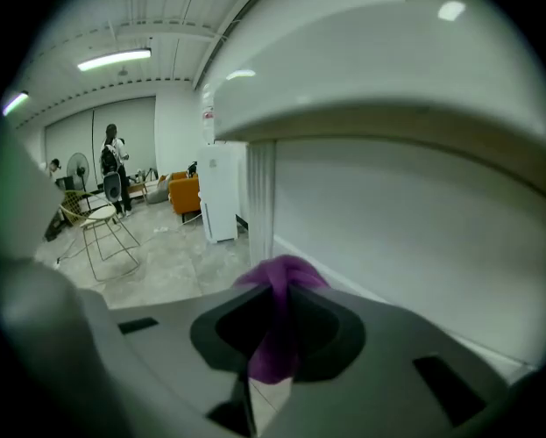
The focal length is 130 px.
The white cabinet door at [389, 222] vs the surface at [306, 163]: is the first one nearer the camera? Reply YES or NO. YES.
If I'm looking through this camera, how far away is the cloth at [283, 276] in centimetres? 10.4 cm.
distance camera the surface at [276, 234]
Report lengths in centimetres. 12.7 cm.
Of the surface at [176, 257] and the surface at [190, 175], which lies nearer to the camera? The surface at [176, 257].
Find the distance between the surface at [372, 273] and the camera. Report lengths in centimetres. 6.2 cm.
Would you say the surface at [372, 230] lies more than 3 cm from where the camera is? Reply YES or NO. YES.
